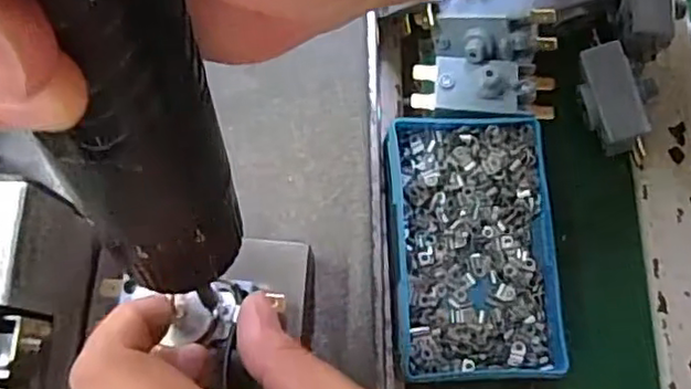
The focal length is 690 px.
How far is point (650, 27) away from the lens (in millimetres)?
323

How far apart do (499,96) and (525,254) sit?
7.4 cm

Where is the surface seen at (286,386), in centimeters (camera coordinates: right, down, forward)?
(-1.8, 5.9, 21.1)

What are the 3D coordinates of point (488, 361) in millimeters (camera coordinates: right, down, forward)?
(61, 72, 294)

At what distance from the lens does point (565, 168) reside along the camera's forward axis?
342 mm

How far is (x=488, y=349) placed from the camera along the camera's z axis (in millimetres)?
297

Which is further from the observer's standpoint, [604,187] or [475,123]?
[604,187]

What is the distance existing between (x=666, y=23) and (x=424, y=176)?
136mm

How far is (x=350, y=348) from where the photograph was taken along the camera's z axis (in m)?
0.281

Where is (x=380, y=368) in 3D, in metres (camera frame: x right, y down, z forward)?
(0.014, 0.071, 0.282)

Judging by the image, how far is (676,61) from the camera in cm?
33.9

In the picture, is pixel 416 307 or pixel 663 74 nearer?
pixel 416 307

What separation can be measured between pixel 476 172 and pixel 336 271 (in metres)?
0.081

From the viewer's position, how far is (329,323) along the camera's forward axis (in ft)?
0.928

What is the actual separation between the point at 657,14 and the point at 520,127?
88mm

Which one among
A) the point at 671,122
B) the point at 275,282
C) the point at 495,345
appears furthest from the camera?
the point at 671,122

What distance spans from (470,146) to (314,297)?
0.331 ft

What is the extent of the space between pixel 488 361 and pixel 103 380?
17.1cm

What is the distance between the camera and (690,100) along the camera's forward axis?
33.6 centimetres

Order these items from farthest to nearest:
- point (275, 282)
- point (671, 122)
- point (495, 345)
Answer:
point (671, 122)
point (495, 345)
point (275, 282)

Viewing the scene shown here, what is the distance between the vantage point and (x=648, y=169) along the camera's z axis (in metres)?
0.327

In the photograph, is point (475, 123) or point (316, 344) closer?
point (316, 344)

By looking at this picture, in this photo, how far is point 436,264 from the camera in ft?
1.024
